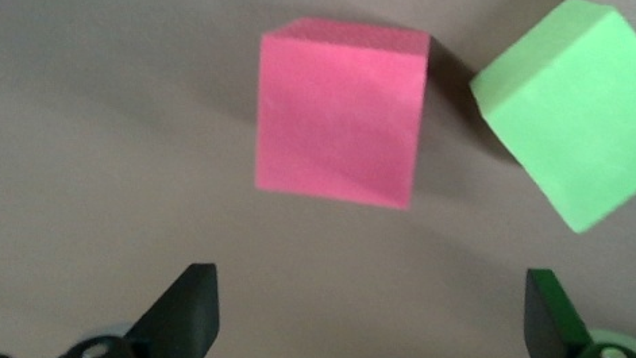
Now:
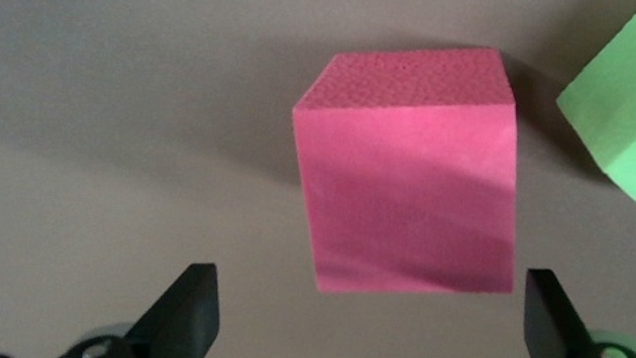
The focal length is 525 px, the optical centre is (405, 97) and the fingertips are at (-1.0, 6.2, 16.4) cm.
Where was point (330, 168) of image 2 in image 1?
[282, 86]
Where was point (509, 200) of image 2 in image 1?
[413, 130]
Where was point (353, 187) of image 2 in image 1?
[297, 104]
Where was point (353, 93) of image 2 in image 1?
[309, 35]
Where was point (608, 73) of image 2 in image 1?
[505, 60]
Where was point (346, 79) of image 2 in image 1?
[307, 28]
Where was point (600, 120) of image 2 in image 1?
[492, 90]
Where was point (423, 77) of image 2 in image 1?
[365, 36]
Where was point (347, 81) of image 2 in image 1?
[307, 30]
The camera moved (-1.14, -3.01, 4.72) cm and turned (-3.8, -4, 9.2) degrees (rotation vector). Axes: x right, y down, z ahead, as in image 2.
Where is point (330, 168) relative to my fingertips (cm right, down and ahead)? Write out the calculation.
Same point in image 1: (282, 86)
Lens distortion: small
Without the rotation = (282, 86) rotated by (3.8, 4, -9.2) degrees = (317, 68)
Parallax in y = 68 - 168 = -100 px
Pixels from centre = 68 - 97 = -29 px
Depth = (focal length × move down - pixels from centre × move ahead) / parallax = (525 × (-3.01) - (-29) × 4.72) / (-100) = (-1580.25 - (-136.88)) / (-100) = -1443.37 / (-100) = 14.4 cm
Right of the camera = (x - centre x) × depth / focal length = (330 - 405) × 14.4 / 525 = -2.1 cm
Down from the camera = (y - centre y) × depth / focal length = (168 - 97) × 14.4 / 525 = 1.9 cm
Offset = (right, down, depth) - fingertips = (-2.1, 1.9, 14.4) - (-1.0, 6.2, 16.4) = (-1.1, -4.3, -2.0) cm
Between the fingers? no
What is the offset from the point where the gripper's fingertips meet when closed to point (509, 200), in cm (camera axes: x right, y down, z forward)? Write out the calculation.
Same point in image 1: (413, 130)
Lens distortion: small
Without the rotation = (413, 130) rotated by (3.8, 4, -9.2) degrees = (452, 91)
Parallax in y = 91 - 200 = -109 px
Pixels from centre = 91 - 97 = -6 px
Depth = (focal length × move down - pixels from centre × move ahead) / parallax = (525 × (-3.01) - (-6) × 4.72) / (-109) = (-1580.25 - (-28.32)) / (-109) = -1551.93 / (-109) = 14.2 cm
Right of the camera = (x - centre x) × depth / focal length = (509 - 405) × 14.2 / 525 = 2.8 cm
Down from the camera = (y - centre y) × depth / focal length = (200 - 97) × 14.2 / 525 = 2.8 cm
Offset = (right, down, depth) - fingertips = (2.8, 2.8, 14.2) - (-1.0, 6.2, 16.4) = (3.8, -3.4, -2.2) cm
Between the fingers? no
